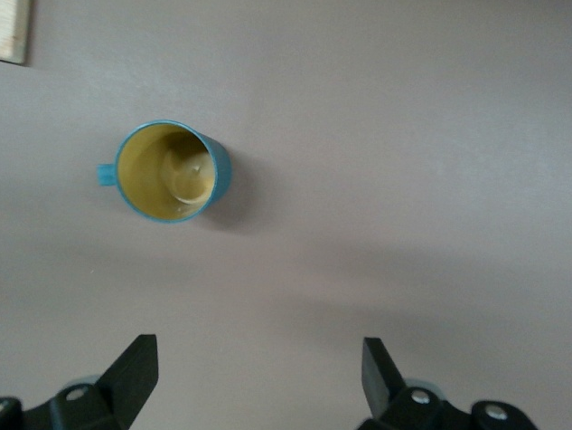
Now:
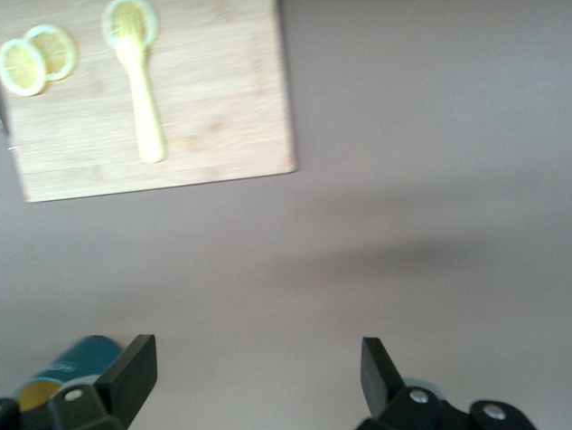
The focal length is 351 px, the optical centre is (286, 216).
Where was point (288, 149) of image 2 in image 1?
[15, 33]
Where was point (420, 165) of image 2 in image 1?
[162, 103]
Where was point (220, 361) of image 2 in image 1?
out of view
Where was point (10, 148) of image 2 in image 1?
out of view
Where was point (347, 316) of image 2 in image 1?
[48, 250]
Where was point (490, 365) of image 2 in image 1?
[190, 351]
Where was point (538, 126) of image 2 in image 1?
[293, 102]
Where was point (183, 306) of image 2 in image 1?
out of view
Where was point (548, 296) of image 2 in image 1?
[266, 293]
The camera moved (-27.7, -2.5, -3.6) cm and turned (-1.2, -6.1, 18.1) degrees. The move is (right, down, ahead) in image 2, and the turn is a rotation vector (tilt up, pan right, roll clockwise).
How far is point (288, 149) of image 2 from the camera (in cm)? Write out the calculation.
In image 1: (15, 33)
Lens distortion: small
Corrected for the turn = (15, 33) rotated by (1.2, 6.1, -18.1) degrees = (28, 120)
Parallax in x = 28 - 288 = -260 px
Pixels from centre = 28 - 286 = -258 px
Depth = (focal length · move right - pixels from centre · move ahead) / parallax = (351 · (-27.7) - (-258) · (-3.6)) / (-260) = (-9722.7 - 928.8) / (-260) = -10651.5 / (-260) = 41.0 cm
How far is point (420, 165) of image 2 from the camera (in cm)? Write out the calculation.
In image 1: (162, 103)
Lens distortion: small
Corrected for the turn = (162, 103) rotated by (1.2, 6.1, -18.1) degrees = (173, 136)
Parallax in x = 173 - 420 = -247 px
Pixels from centre = 173 - 286 = -113 px
Depth = (focal length · move right - pixels from centre · move ahead) / parallax = (351 · (-27.7) - (-113) · (-3.6)) / (-247) = (-9722.7 - 406.8) / (-247) = -10129.5 / (-247) = 41.0 cm
